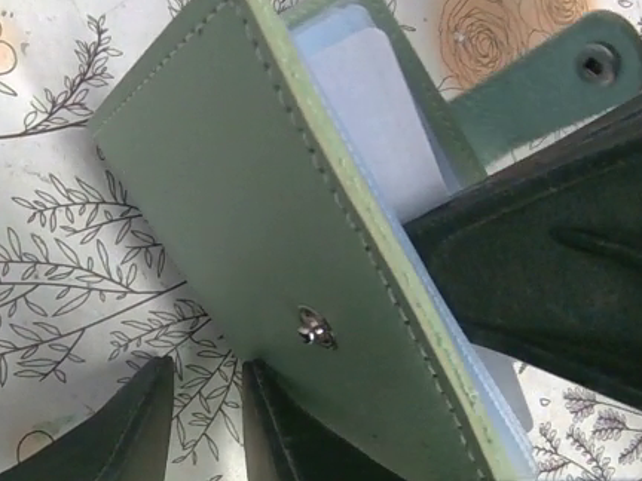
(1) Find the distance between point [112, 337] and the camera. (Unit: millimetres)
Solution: I'd say 141 millimetres.
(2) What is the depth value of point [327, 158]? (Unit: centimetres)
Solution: It's 9.0 centimetres away.
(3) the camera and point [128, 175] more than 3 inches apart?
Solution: Yes
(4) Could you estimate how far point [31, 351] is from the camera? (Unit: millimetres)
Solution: 130 millimetres.
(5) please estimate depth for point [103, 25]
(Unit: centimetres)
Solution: 14.9 centimetres or so.
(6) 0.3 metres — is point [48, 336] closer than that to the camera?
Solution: Yes
